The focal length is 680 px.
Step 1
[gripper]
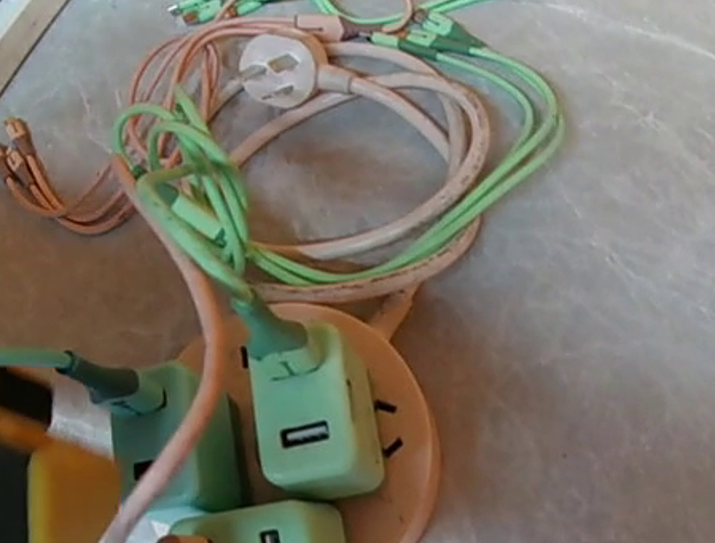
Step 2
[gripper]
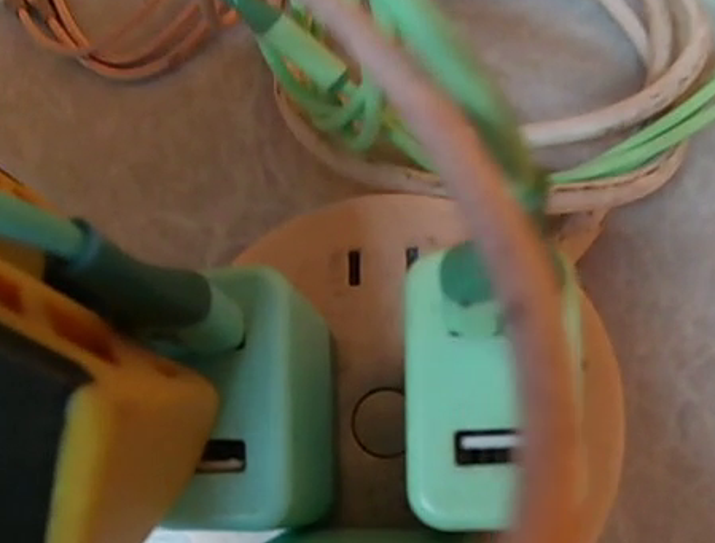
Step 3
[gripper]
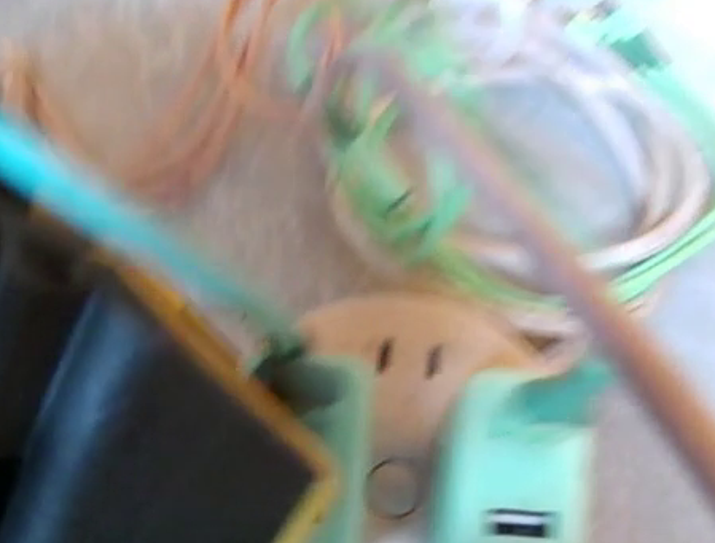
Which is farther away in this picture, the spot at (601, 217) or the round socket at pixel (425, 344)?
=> spot at (601, 217)
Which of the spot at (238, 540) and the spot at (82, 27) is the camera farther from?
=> spot at (82, 27)
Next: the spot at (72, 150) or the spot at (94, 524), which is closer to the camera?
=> spot at (94, 524)
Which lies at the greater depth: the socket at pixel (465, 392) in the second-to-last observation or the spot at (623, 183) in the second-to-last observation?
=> spot at (623, 183) in the second-to-last observation
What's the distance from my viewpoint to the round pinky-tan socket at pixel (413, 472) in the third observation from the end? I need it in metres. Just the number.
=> 0.192
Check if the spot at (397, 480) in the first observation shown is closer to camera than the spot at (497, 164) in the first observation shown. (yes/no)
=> Yes
